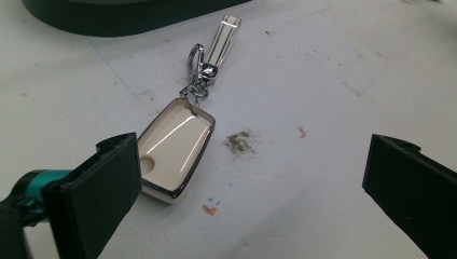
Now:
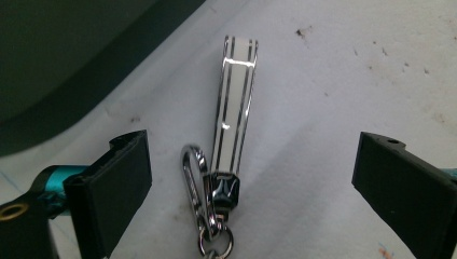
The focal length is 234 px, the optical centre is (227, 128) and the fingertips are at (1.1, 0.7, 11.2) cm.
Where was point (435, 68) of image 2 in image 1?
[345, 64]
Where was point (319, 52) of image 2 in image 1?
[277, 42]
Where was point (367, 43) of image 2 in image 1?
[305, 45]
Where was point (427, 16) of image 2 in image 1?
[342, 44]
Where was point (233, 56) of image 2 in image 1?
[226, 21]
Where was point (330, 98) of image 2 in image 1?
[279, 60]
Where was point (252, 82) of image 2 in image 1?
[234, 33]
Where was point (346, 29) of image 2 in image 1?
[294, 37]
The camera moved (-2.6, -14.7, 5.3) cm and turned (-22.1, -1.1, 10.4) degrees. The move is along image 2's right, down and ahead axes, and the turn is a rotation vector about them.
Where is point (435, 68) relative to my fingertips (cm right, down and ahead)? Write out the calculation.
Same point in image 1: (345, 64)
Lens distortion: small
Corrected for the turn = (345, 64) rotated by (22.1, 1.1, -10.4) degrees = (353, -81)
Shift in y = -81 - 68 = -149 px
Pixels from centre = -81 - 128 = -209 px
Depth = (focal length · move down - pixels from centre · move ahead) / shift = (234 · (-14.7) - (-209) · 5.3) / (-149) = (-3439.8 - (-1107.7)) / (-149) = -2332.1 / (-149) = 15.7 cm
Right of the camera = (x - centre x) · depth / focal length = (435 - 227) · 15.7 / 234 = 14.0 cm
Down from the camera = (y - centre y) · depth / focal length = (68 - 128) · 15.7 / 234 = -4.0 cm
Offset = (right, down, depth) - fingertips = (14.0, -4.0, 15.7) - (1.1, 0.7, 11.2) = (12.9, -4.7, 4.5) cm
Is that point where the fingertips would close? no
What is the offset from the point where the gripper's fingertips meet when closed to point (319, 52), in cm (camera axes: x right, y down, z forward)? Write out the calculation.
Same point in image 1: (277, 42)
Lens distortion: small
Corrected for the turn = (277, 42) rotated by (22.1, 1.1, -10.4) degrees = (266, -97)
Shift in y = -97 - 52 = -149 px
Pixels from centre = -97 - 128 = -225 px
Depth = (focal length · move down - pixels from centre · move ahead) / shift = (234 · (-14.7) - (-225) · 5.3) / (-149) = (-3439.8 - (-1192.5)) / (-149) = -2247.3 / (-149) = 15.1 cm
Right of the camera = (x - centre x) · depth / focal length = (319 - 227) · 15.1 / 234 = 5.9 cm
Down from the camera = (y - centre y) · depth / focal length = (52 - 128) · 15.1 / 234 = -4.9 cm
Offset = (right, down, depth) - fingertips = (5.9, -4.9, 15.1) - (1.1, 0.7, 11.2) = (4.8, -5.6, 3.9) cm
Is that point where the fingertips would close? no
